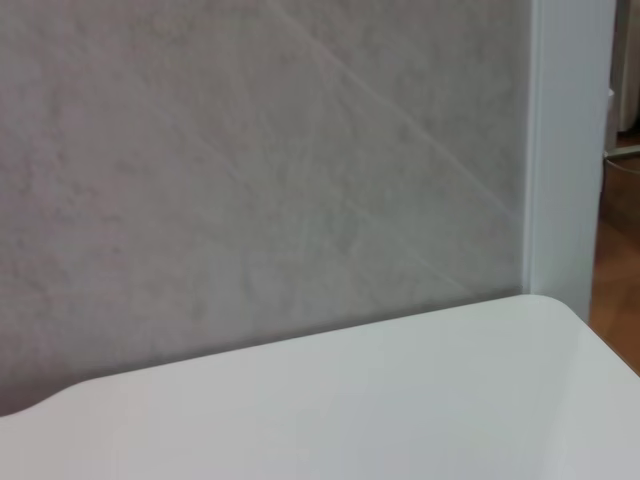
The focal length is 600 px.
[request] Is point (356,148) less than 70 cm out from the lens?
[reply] Yes
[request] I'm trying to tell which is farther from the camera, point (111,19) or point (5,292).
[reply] Point (5,292)
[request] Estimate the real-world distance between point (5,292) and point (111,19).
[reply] Roughly 21.1 cm
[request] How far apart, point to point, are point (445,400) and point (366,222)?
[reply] Roughly 14.3 cm
